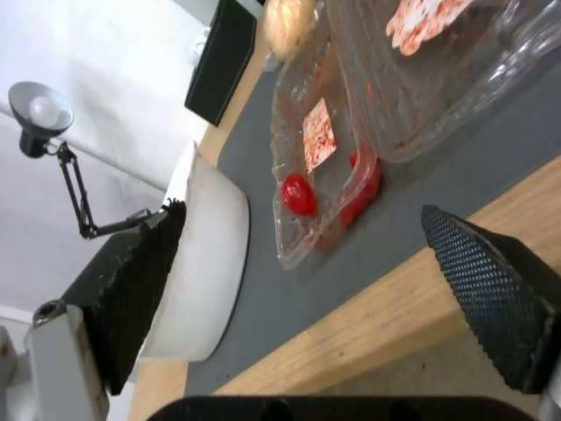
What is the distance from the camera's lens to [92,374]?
2.56 inches

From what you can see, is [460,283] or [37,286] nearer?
[460,283]

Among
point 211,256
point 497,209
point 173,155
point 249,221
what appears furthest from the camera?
point 173,155

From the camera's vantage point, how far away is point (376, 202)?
0.643 feet

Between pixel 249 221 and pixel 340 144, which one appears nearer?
pixel 340 144

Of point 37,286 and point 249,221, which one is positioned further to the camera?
point 37,286

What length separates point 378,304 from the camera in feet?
0.566

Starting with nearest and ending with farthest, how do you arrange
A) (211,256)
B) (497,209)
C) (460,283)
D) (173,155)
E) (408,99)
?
(460,283) < (497,209) < (408,99) < (211,256) < (173,155)

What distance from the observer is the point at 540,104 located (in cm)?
12.7

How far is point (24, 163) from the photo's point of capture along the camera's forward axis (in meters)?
0.971

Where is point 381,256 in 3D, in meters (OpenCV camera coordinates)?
(0.064, 0.023, 0.180)

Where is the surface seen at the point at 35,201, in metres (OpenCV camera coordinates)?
(-0.915, -0.021, 1.050)

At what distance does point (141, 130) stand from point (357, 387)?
946mm

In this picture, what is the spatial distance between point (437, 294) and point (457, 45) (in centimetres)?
11.4

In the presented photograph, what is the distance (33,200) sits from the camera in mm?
1049

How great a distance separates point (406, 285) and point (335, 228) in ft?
0.210

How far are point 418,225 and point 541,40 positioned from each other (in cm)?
8.5

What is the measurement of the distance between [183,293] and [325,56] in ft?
0.803

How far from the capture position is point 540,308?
0.217 ft

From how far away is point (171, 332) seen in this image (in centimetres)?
30.4

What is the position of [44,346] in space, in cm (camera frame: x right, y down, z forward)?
(-5.1, 2.2, 6.1)

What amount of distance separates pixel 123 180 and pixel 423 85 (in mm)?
1060

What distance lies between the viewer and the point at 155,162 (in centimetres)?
101.2
